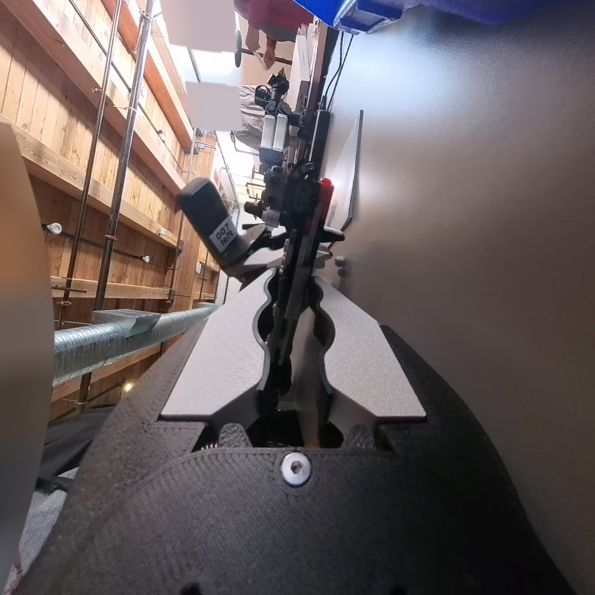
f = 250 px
Question: Which object lies further away from the lens, pixel (460,234) or pixel (139,331)?
Answer: pixel (139,331)

Question: Tell me how far into the scene pixel (354,282) sits, measured from the camera. Answer in cm. Digits only.
Answer: 21.3

Question: Is it pixel (528,487) or pixel (69,200) that's farther from the camera?
Answer: pixel (69,200)

Question: whether pixel (137,151) is farther from the viewer than pixel (357,398)
Yes or no?
Answer: Yes.

Question: Distance of pixel (139,331) relative to pixel (69,200) (cm)? Digits only.
Answer: 180.9

